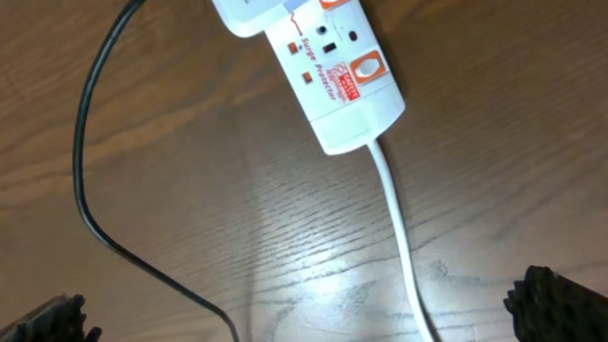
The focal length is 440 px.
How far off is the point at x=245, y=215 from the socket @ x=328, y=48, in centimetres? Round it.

Close to 16 cm.

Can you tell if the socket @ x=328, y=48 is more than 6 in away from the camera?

yes

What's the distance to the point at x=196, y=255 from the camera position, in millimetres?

Approximately 388 mm.

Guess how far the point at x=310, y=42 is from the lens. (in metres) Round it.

0.29 m.

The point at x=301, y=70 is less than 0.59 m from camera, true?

yes

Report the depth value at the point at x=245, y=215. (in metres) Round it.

The depth is 0.37 m.

